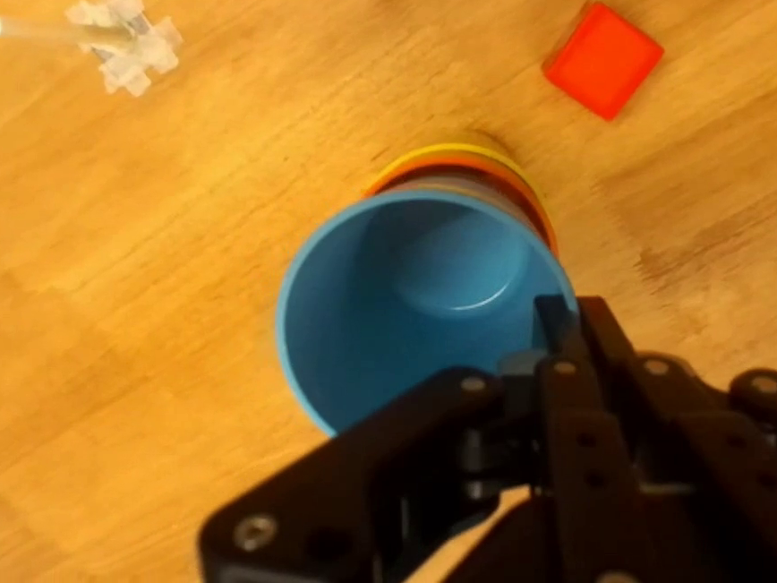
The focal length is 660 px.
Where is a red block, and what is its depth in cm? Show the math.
Location: (603, 62)
Opposite edges: (570, 37), (637, 87)
Size in pixels = sqrt((637 - 570)^2 + (87 - 37)^2) = 84 px
Actual size ≈ 3.6 cm
Depth = focal length * actual size / size in pixels = 660 * 3.6 / 84 = 28.3 cm
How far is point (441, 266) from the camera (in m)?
0.240
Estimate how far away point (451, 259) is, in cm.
23.9
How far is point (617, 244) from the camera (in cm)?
33.6
